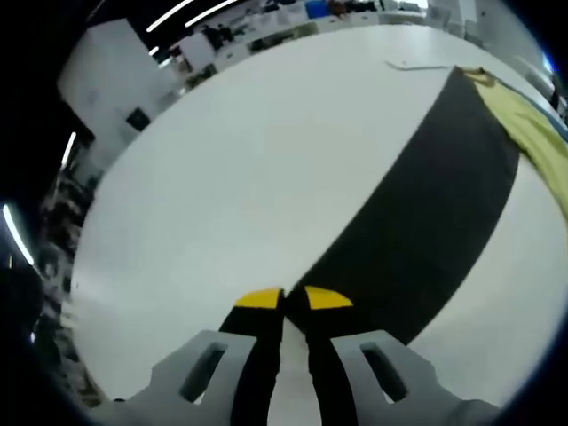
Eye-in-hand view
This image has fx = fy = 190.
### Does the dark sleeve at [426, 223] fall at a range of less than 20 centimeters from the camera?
Yes

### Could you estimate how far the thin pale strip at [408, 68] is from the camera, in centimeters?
Approximately 22 centimeters

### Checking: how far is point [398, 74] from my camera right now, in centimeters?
Approximately 21 centimeters

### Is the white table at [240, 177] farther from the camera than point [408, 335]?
Yes

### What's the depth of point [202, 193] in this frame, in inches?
Approximately 8 inches

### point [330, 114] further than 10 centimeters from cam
Yes

